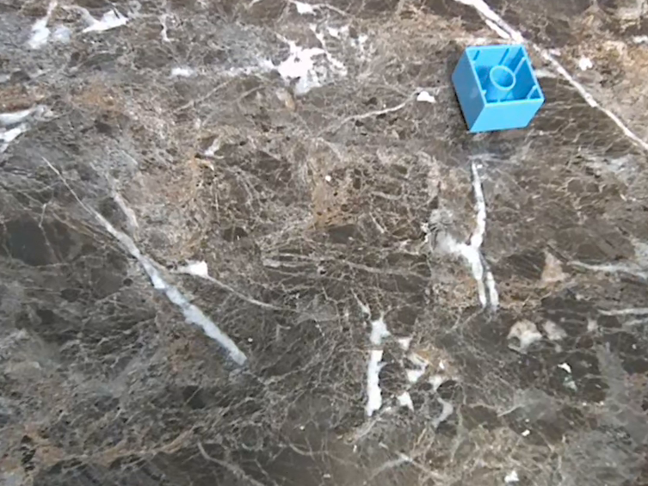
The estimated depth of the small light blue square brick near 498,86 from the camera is 11.0 inches.
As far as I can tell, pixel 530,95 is 11.1 inches from the camera.
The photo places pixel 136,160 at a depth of 10.2 inches.
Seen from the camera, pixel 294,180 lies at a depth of 10.6 inches.
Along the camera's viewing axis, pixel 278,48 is 11.8 inches out.
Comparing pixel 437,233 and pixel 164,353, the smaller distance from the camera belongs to pixel 164,353.
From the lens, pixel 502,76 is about 11.3 inches away.
